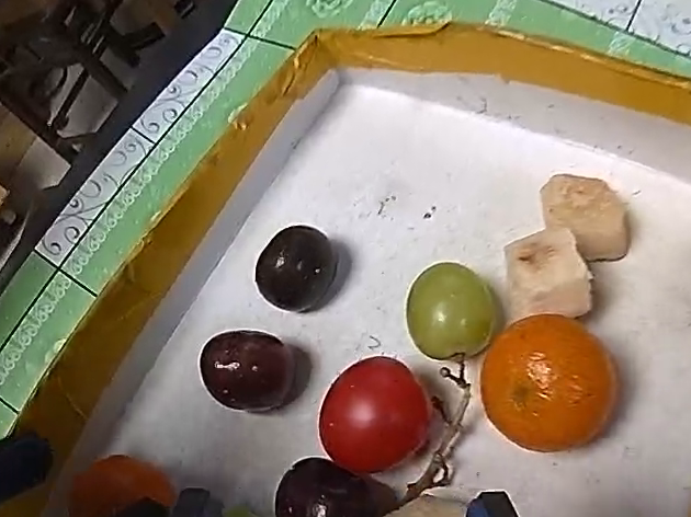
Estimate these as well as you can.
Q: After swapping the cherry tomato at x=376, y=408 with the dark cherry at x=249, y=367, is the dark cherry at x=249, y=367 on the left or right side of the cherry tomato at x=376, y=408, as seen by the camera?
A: right
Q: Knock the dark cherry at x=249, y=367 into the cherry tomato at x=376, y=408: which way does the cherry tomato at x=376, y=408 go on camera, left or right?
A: right
